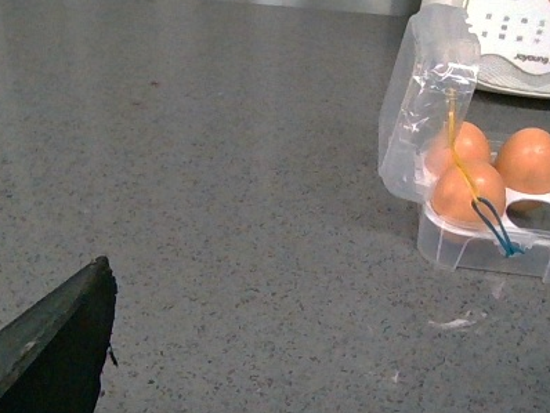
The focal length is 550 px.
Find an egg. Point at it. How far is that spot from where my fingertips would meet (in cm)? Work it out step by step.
Where the fingertips would meet: at (338, 279), depth ≈ 10.2 cm
Egg: at (531, 158), depth ≈ 34.4 cm
Forward = object depth - fingertip depth = 34.4 - 10.2 = 24.2 cm
Right of the fingertips ≈ 14.2 cm
Down from the fingertips ≈ -2.4 cm
Straight-line distance = √(forward² + right² + down²) = √(24.2² + 14.2² + (-2.4)²) = 28.2 cm
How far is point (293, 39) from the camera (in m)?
0.671
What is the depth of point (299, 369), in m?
0.266
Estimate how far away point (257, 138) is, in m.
0.456
